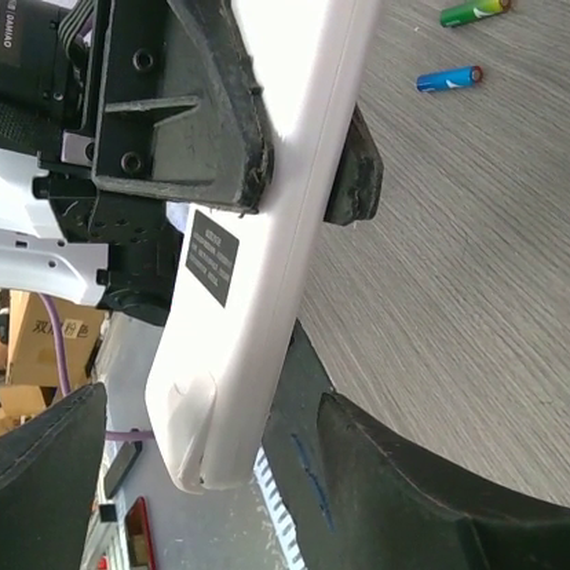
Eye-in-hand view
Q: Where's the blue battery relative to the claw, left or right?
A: It's right for the blue battery.
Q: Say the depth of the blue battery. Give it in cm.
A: 30.4 cm or so.
